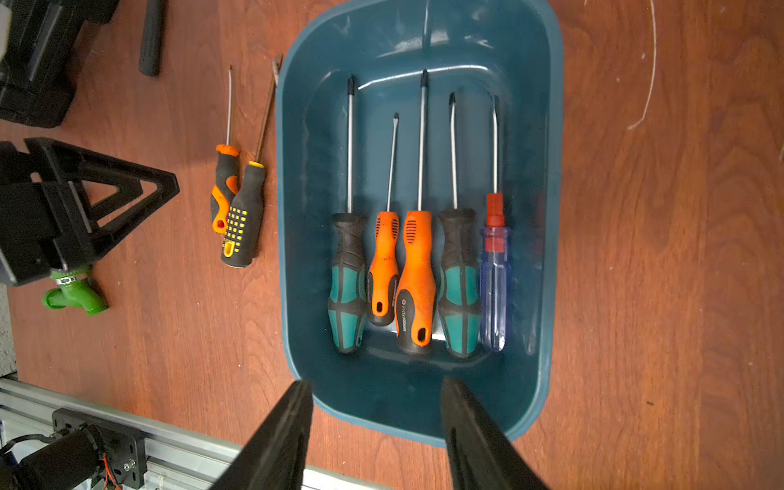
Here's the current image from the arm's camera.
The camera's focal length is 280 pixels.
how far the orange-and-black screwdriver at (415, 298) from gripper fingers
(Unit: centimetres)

10.7 centimetres

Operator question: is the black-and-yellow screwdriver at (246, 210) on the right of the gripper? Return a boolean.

false

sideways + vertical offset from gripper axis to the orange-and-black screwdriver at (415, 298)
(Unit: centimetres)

right: 2.2 centimetres; down: 3.5 centimetres

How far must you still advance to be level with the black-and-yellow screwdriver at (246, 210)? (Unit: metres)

0.174 metres

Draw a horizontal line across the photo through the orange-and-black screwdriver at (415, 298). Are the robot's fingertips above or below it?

below

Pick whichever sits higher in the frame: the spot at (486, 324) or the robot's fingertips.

the spot at (486, 324)

